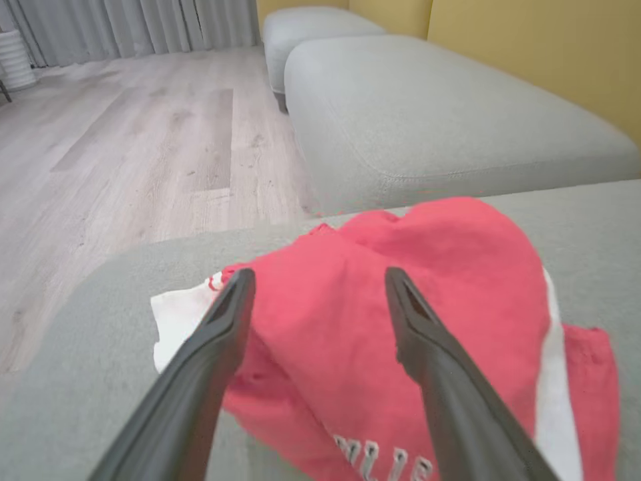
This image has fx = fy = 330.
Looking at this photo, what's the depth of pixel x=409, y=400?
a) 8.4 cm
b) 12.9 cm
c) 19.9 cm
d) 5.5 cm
b
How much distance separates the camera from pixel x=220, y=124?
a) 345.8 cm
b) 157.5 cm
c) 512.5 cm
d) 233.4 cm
b
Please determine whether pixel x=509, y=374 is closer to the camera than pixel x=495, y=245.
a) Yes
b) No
a
